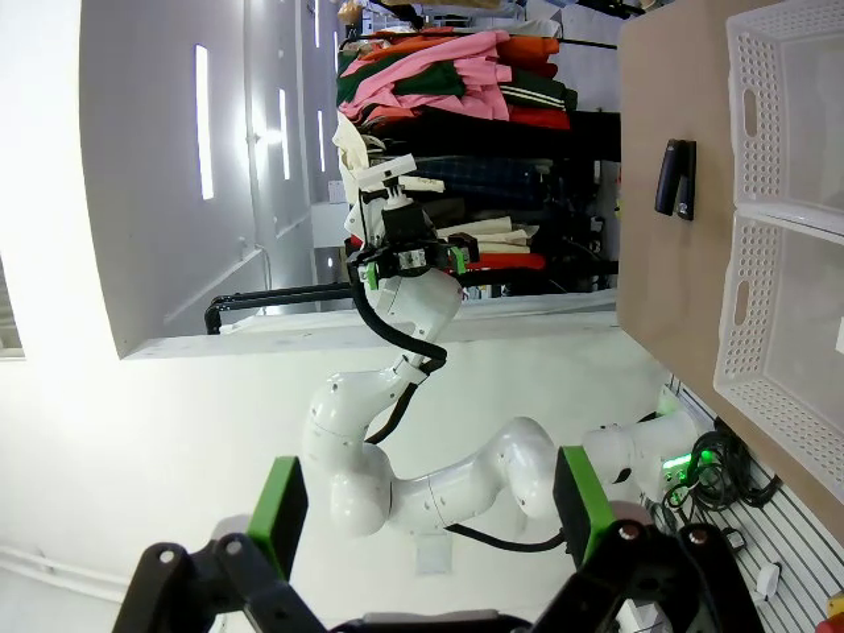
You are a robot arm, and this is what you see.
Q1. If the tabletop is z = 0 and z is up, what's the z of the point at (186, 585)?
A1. approximately 0.494 m

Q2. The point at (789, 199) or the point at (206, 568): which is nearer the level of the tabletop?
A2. the point at (789, 199)

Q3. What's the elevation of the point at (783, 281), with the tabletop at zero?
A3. approximately 0.000 m

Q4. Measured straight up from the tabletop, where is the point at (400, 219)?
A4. approximately 0.429 m

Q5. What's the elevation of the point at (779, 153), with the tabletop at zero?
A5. approximately 0.015 m

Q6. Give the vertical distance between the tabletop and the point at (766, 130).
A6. approximately 0.035 m

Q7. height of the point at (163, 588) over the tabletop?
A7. approximately 0.496 m

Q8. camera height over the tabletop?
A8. approximately 0.440 m

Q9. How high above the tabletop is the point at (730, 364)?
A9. approximately 0.058 m

